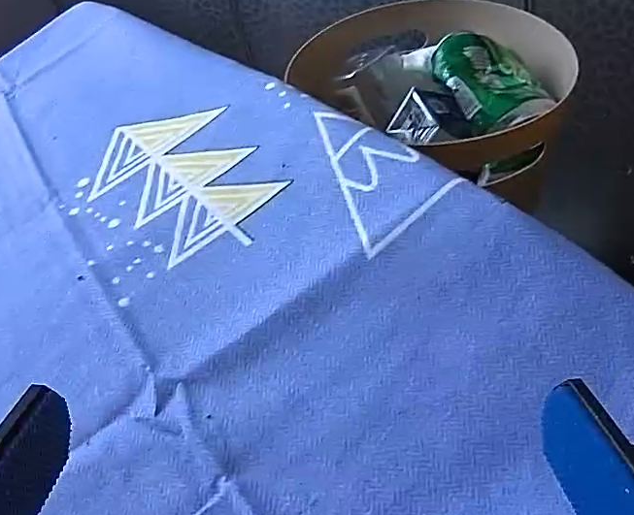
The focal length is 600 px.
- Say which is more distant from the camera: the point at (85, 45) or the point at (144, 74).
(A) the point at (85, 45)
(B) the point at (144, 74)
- A
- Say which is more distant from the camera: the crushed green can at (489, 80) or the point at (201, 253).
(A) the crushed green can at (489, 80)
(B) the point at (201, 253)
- A
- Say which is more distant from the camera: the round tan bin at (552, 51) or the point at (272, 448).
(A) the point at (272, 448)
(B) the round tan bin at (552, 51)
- B
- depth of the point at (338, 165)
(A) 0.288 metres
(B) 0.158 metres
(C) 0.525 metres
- A
